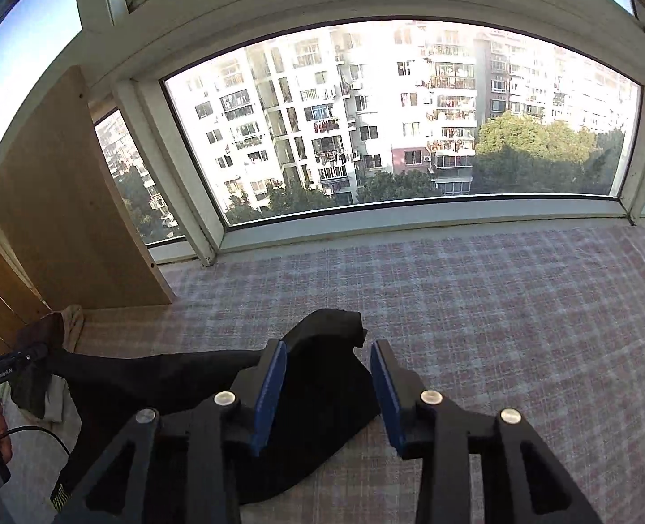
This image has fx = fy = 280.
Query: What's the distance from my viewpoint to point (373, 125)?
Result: 33.9 cm.
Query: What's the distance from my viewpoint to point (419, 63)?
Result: 26.7 cm.
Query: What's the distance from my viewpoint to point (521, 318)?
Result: 25.5 cm.
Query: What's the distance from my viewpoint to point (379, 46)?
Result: 25.8 cm.
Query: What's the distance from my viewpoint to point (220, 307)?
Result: 37.3 cm.
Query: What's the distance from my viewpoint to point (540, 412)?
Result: 17.6 cm.
